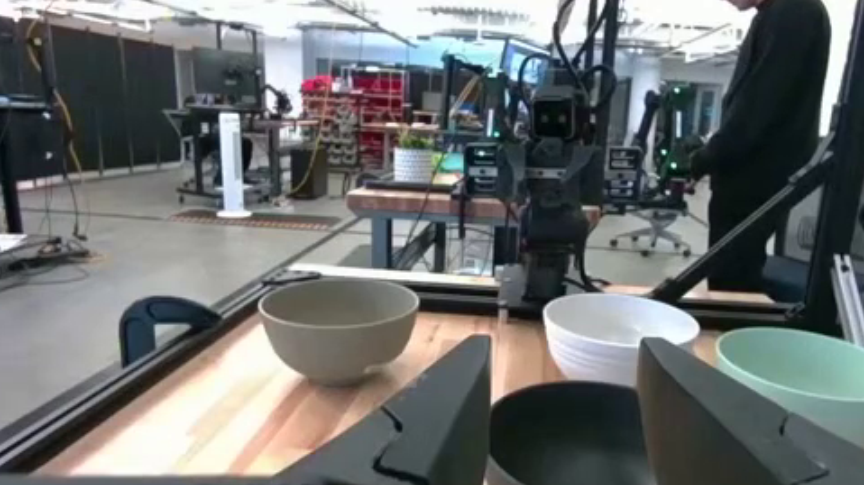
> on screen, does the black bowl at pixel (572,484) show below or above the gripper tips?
Below.
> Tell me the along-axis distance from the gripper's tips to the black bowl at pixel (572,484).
Roughly 0.219 meters.
